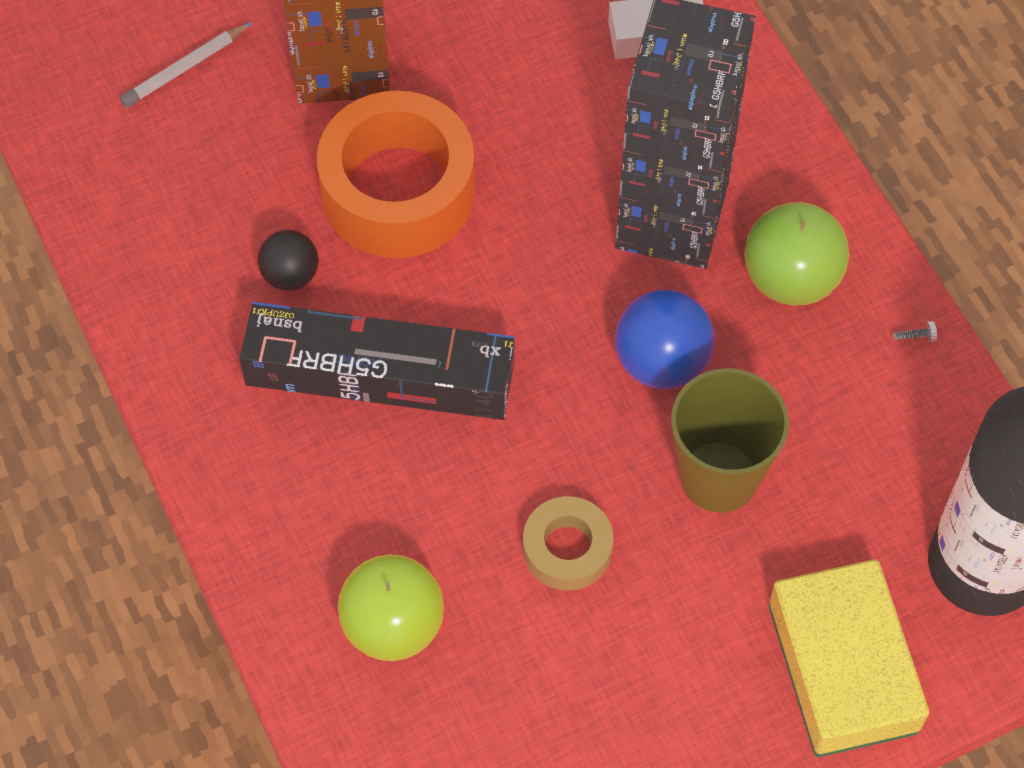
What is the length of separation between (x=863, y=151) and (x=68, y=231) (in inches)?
44.09

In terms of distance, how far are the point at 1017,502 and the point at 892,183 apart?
1167 mm

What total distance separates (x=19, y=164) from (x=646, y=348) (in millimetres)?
489

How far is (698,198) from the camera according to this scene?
4.937ft

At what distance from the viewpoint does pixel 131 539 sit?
2244 millimetres

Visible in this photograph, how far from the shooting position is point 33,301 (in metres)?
2.369

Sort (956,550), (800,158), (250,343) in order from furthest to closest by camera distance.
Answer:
1. (800,158)
2. (250,343)
3. (956,550)

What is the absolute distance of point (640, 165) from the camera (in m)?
1.488

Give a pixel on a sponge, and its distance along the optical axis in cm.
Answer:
(847, 658), 140.9 cm

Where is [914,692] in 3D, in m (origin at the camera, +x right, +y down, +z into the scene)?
(0.253, 0.194, 1.399)

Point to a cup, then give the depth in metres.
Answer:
(727, 436), 1.510 metres

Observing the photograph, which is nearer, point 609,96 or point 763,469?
point 763,469

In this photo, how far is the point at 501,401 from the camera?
4.934 feet

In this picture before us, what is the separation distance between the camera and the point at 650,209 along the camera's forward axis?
5.029ft

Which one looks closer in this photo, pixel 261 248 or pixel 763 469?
pixel 763 469

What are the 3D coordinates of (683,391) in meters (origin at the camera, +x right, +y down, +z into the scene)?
(0.111, 0.005, 1.443)

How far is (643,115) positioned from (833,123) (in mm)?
257

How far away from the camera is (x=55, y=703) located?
2.165 meters

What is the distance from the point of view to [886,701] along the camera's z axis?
1396 mm
